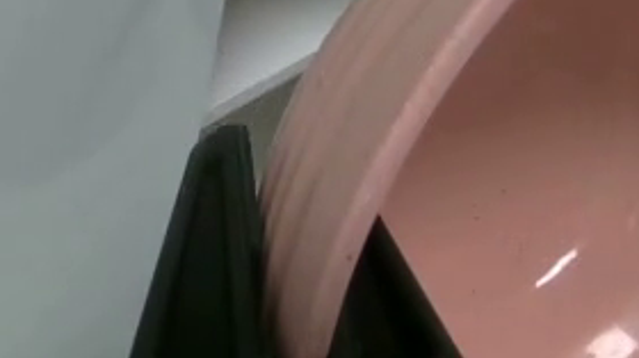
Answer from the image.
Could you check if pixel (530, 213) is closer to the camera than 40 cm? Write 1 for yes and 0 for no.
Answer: 1
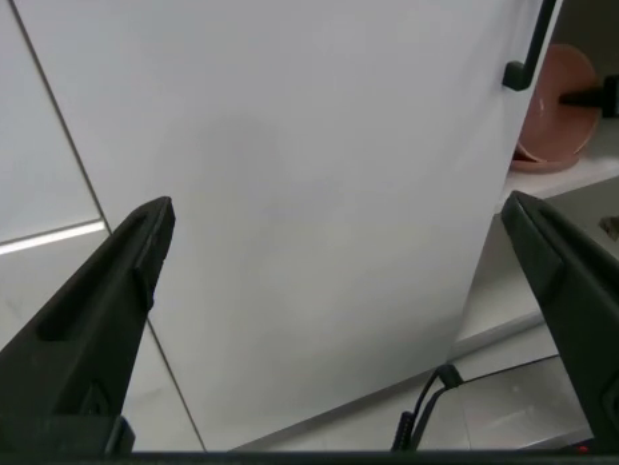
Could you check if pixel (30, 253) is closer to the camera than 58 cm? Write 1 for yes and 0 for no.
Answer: 1
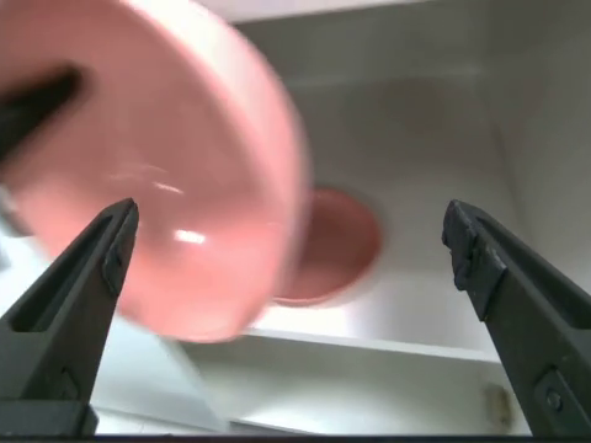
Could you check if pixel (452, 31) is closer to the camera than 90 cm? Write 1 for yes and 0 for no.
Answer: 1
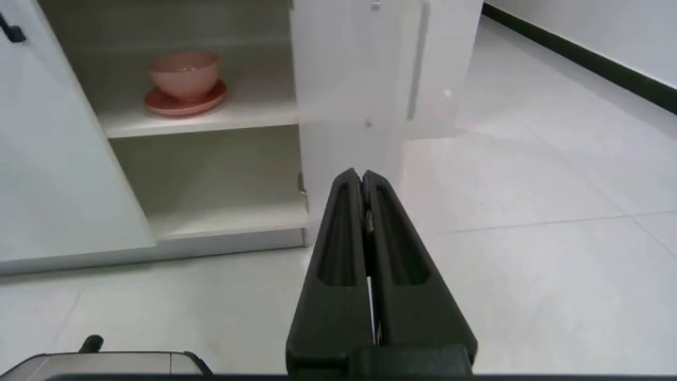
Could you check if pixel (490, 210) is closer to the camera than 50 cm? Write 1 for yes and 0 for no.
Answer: 0
